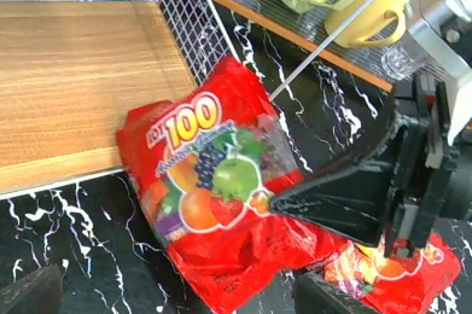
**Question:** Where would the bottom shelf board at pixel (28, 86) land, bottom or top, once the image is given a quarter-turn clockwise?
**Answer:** top

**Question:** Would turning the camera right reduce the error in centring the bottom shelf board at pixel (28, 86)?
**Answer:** no

